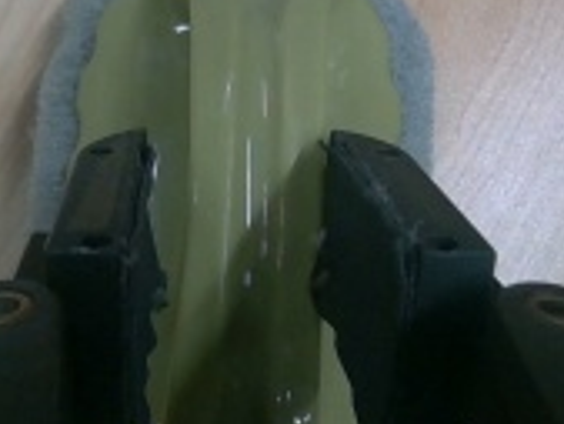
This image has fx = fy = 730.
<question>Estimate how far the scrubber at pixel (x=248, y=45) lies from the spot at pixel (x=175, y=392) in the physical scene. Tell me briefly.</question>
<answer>1.8 inches or so.</answer>
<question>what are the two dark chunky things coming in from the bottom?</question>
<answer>the gripper's fingers</answer>
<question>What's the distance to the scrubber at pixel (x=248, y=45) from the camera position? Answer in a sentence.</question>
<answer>I'd estimate 3.8 inches.</answer>
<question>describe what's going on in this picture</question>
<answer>two black gripper fingers are positioned over a shiny green plastic object with a rough grey edge, on a pale wood-grain surface.</answer>
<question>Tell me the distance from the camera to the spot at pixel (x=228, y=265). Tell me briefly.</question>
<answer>3.7 inches.</answer>
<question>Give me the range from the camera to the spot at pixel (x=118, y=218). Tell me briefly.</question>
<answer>Roughly 3.2 inches from the viewpoint.</answer>
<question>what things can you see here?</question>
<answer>a green plastic piece with a fuzzy grey pad around it, two black gripper fingers, and a light wood-look surface.</answer>
